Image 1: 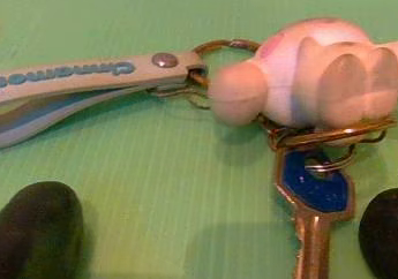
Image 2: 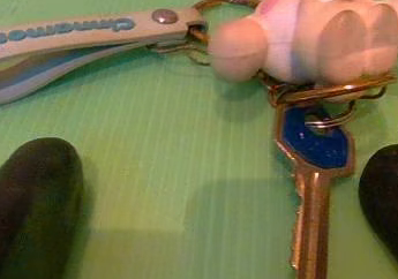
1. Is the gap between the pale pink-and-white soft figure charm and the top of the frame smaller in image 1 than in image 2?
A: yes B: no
B: no
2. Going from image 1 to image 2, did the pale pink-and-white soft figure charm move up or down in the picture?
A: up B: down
A: up
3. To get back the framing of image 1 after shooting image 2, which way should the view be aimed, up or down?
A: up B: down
A: up
